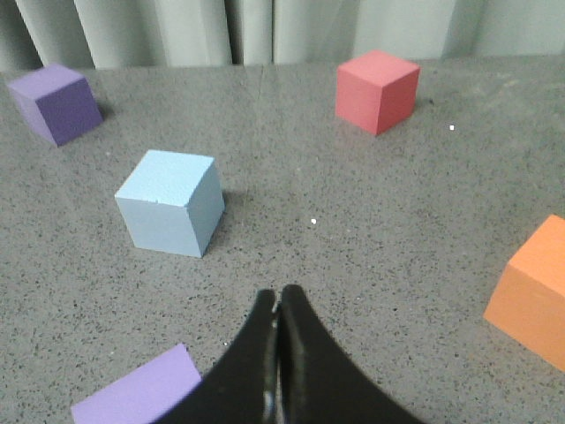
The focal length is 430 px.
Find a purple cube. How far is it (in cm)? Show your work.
Pixel: (54, 97)
Edges: (40, 69), (74, 137)
Apparent span = √((74 − 40)² + (137 − 69)²) = 76 px
Actual span ≈ 8.1 cm
Distance from the camera = focal length × actual span ÷ apparent span = 430 × 8.1 ÷ 76 = 45.8 cm
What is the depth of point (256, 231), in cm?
37.6
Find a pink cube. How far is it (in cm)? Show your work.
Pixel: (377, 83)
Edges: (368, 130), (381, 51)
Apparent span = √((381 − 368)² + (130 − 51)²) = 80 px
Actual span ≈ 8.8 cm
Distance from the camera = focal length × actual span ÷ apparent span = 430 × 8.8 ÷ 80 = 47.3 cm
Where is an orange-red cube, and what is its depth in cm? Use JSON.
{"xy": [526, 306], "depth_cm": 27.1}
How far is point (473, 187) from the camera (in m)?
0.401
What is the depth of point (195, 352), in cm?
29.9
